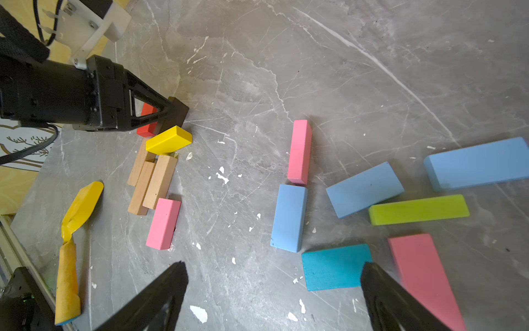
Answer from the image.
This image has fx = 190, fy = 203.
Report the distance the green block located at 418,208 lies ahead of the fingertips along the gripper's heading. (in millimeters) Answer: 52 mm
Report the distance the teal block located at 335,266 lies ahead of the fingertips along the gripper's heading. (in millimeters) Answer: 47 mm
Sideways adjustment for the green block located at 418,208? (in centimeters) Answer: right by 11.2 cm
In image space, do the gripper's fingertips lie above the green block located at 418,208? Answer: no
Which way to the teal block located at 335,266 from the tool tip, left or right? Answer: right
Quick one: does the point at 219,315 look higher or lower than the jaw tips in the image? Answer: lower
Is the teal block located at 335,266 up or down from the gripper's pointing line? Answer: down
